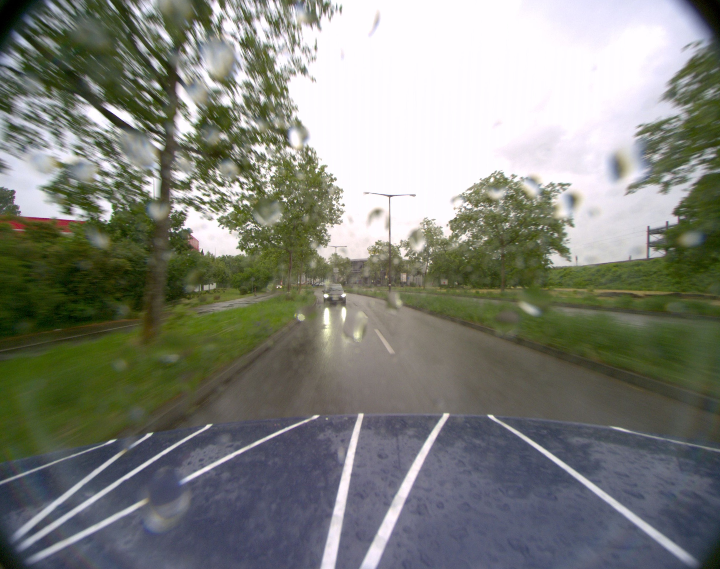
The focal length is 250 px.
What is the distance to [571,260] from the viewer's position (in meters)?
19.1

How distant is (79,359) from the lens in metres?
5.12

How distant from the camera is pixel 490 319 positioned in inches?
315

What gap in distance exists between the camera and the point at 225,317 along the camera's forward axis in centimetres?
1098

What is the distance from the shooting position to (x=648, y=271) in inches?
1587

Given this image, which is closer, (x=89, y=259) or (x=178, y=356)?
(x=178, y=356)

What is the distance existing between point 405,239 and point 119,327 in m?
33.7

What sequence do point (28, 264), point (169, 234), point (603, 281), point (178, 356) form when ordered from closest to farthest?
point (178, 356) → point (28, 264) → point (169, 234) → point (603, 281)

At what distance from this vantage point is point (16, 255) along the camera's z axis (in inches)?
336

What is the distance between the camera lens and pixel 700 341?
3612 millimetres

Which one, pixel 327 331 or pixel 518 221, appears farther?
pixel 518 221

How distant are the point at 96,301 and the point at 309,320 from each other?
8.68m

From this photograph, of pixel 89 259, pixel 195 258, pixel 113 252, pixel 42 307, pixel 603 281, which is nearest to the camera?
pixel 42 307

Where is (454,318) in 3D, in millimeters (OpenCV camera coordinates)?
(3531, 1185, 9647)

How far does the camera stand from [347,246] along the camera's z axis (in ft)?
192

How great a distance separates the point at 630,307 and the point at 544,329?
33.4 ft

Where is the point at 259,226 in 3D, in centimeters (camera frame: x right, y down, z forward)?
(-350, -208, 869)

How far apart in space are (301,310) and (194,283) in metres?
10.3

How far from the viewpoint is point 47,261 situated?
415 inches

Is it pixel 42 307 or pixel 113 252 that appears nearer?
pixel 42 307

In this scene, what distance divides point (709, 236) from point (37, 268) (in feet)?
136

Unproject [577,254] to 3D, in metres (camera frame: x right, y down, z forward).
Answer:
(54.19, -8.32, 63.29)

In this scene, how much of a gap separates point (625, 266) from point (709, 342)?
205ft
